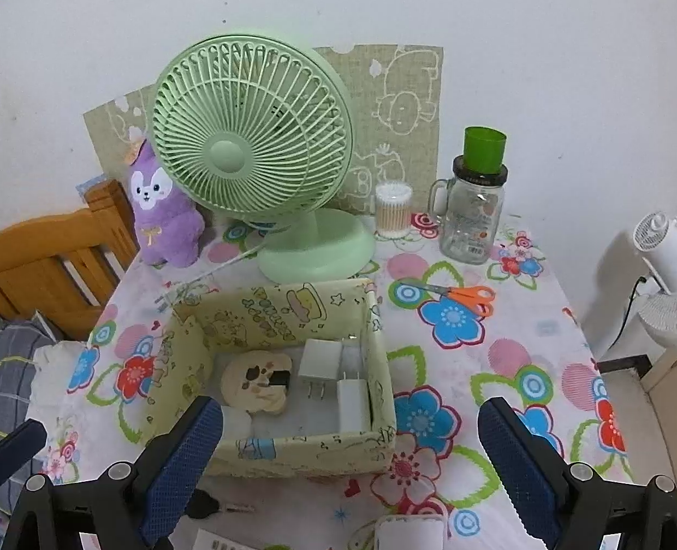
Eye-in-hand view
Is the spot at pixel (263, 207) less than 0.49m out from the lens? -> yes
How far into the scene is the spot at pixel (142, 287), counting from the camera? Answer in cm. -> around 49.9cm
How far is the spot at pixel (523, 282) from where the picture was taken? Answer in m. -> around 0.429m
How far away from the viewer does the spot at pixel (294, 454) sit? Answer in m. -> around 0.206m
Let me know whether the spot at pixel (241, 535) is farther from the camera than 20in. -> no
